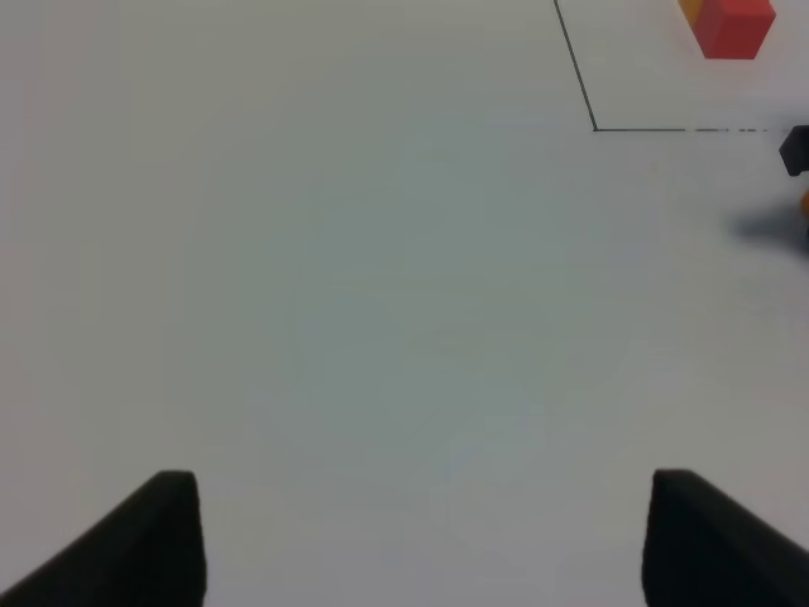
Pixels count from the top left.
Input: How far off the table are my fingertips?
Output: 22.0 cm
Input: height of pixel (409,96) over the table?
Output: 0.0 cm
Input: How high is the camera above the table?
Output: 33.5 cm
